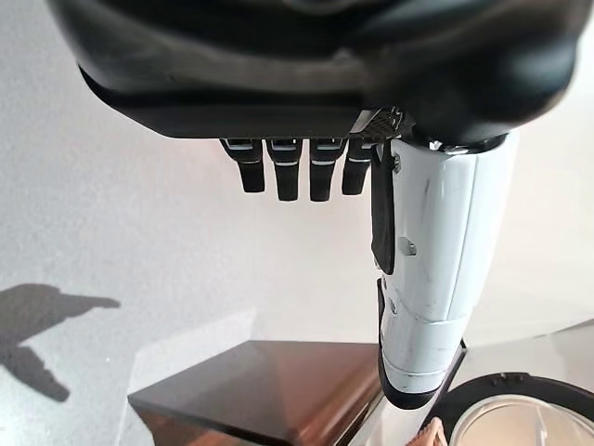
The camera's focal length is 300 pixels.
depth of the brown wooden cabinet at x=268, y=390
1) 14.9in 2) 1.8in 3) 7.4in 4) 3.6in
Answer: 1
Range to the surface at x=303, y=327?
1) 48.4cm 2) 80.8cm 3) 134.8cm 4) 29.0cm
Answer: 2
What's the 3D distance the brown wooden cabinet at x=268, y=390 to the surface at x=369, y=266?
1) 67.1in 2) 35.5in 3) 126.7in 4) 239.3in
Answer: 2
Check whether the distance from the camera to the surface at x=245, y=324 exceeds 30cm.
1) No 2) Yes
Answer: 2
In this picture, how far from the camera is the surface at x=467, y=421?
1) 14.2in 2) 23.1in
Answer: 2
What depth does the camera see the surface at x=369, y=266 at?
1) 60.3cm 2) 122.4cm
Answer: 2
